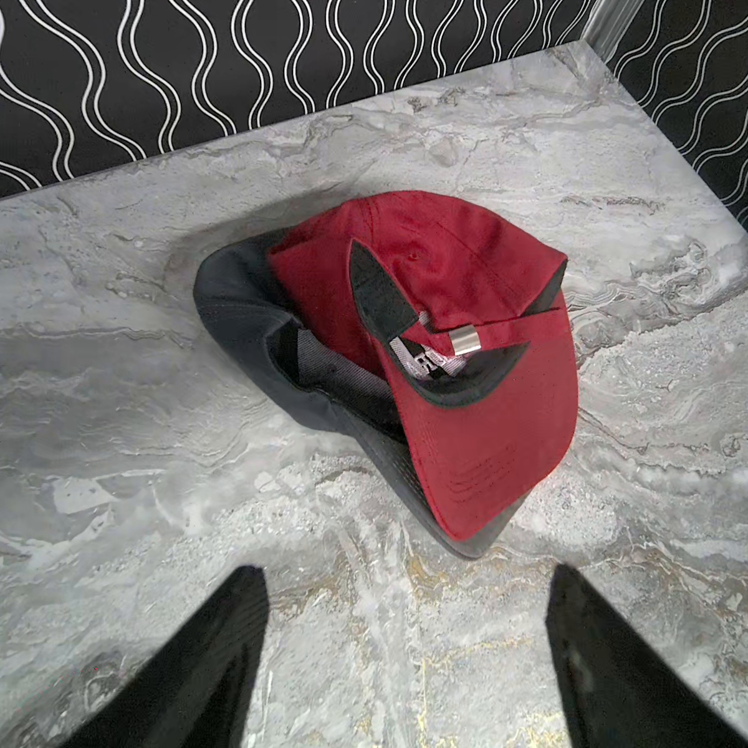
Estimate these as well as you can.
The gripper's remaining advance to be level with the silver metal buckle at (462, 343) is 216 mm.
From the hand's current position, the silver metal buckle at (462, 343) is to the right.
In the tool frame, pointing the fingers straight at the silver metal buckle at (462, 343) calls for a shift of 40 mm right and 44 mm down.
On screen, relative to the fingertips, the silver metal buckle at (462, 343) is higher.
